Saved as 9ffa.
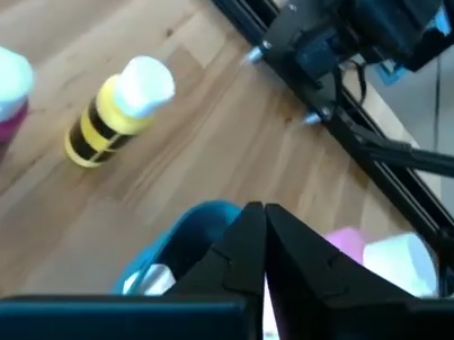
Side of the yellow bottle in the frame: left.
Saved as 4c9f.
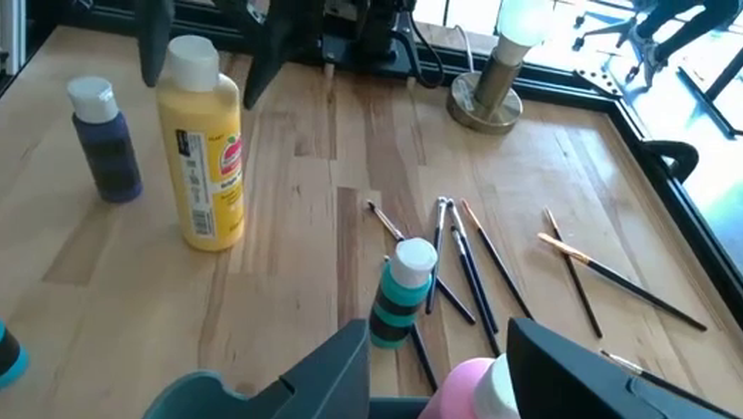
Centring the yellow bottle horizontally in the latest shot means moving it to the right.
